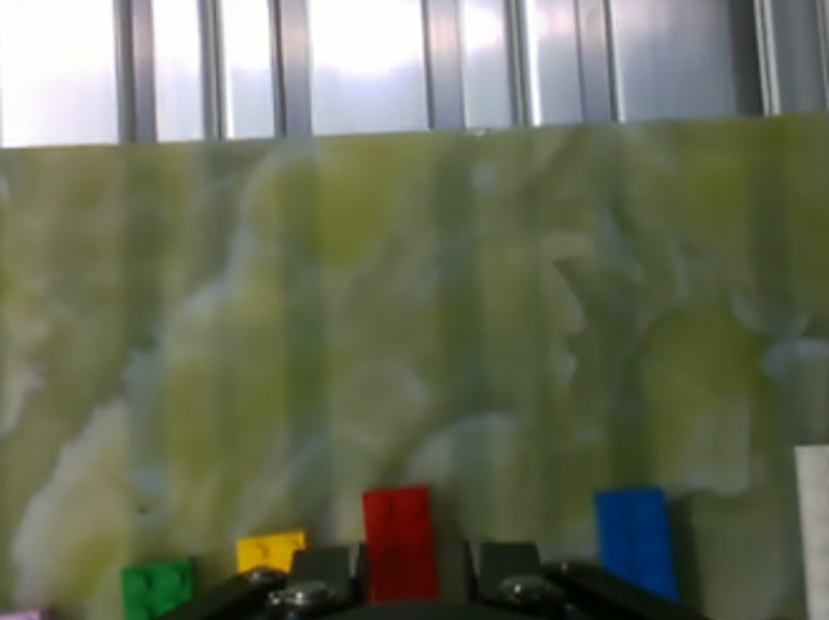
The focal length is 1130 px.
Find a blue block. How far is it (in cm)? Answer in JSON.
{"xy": [634, 518], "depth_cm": 27.0}
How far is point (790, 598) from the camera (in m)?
0.279
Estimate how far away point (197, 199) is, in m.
0.287
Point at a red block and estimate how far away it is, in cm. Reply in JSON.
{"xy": [405, 576], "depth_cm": 26.8}
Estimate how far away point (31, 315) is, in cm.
28.3
